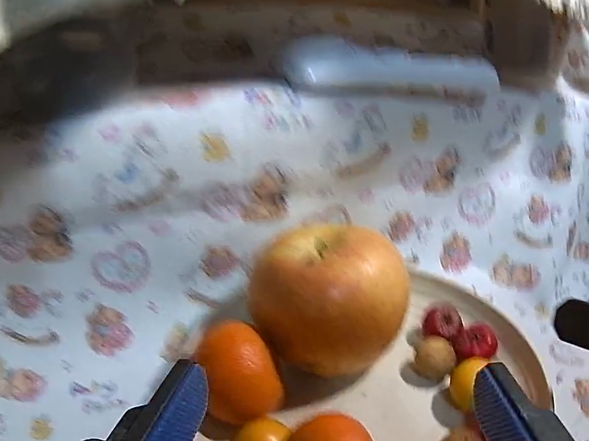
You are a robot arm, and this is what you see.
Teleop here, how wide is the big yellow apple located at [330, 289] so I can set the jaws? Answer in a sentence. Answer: The estimated width of the big yellow apple located at [330, 289] is 7.9 centimeters.
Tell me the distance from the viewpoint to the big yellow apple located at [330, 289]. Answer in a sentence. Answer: The big yellow apple located at [330, 289] has a depth from the camera of 18.5 centimeters.
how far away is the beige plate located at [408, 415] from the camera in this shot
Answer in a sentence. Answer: The z-distance from the camera to the beige plate located at [408, 415] is 20.3 centimeters.
